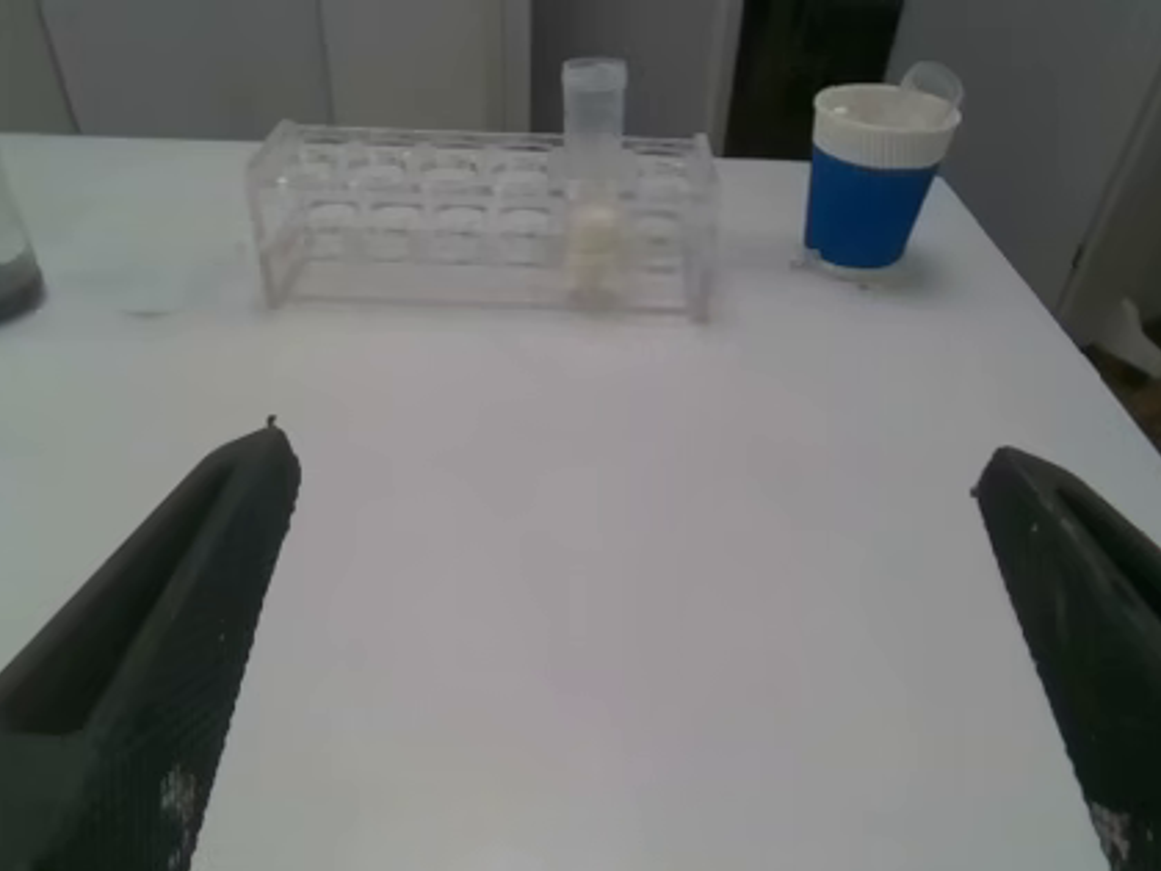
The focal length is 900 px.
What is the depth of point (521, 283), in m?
0.500
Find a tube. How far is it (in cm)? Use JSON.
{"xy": [592, 192], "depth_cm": 46.6}
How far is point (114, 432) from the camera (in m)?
0.397
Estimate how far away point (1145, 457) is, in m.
0.402
